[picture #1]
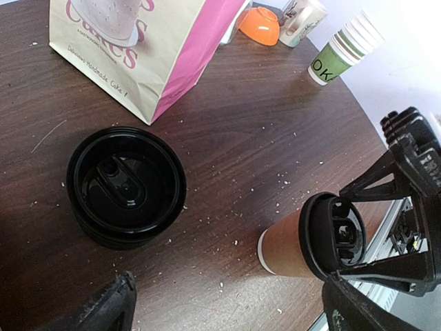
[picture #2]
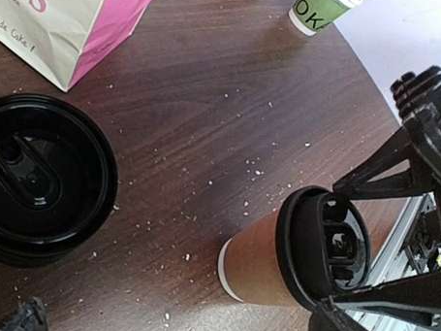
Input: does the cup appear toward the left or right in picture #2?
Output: Right.
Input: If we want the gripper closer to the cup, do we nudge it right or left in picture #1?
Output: Right.
